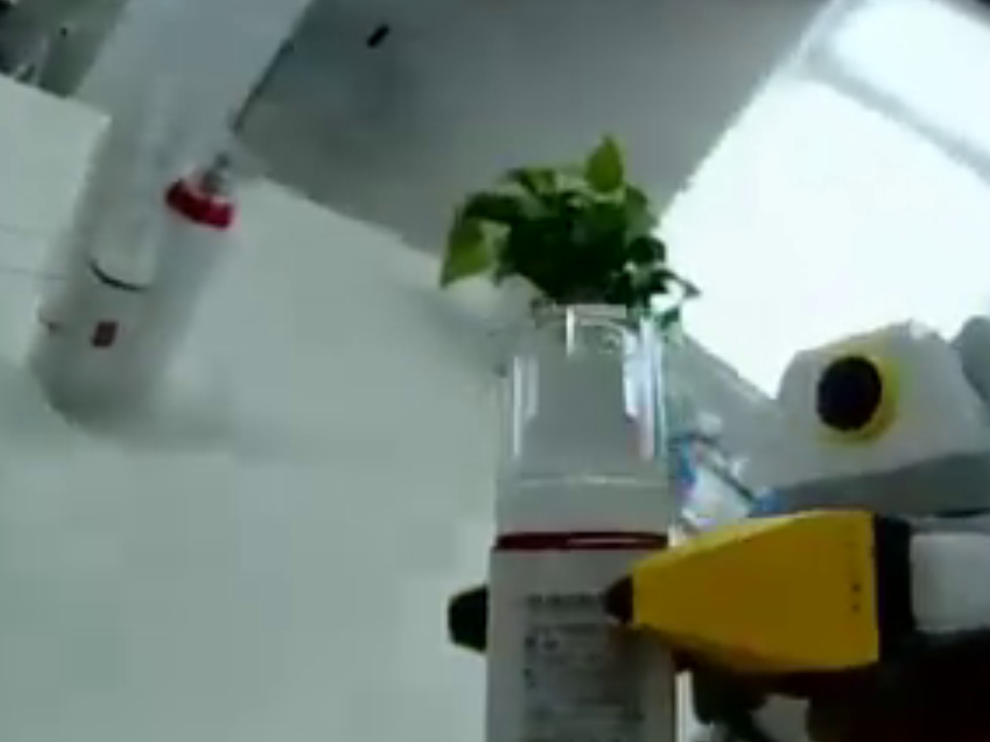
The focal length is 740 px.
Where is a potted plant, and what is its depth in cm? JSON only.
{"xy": [564, 243], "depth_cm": 106.6}
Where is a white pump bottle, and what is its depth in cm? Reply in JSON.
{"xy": [578, 673], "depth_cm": 10.0}
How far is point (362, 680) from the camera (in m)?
0.331
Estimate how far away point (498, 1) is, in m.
2.817
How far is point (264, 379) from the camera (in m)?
0.540
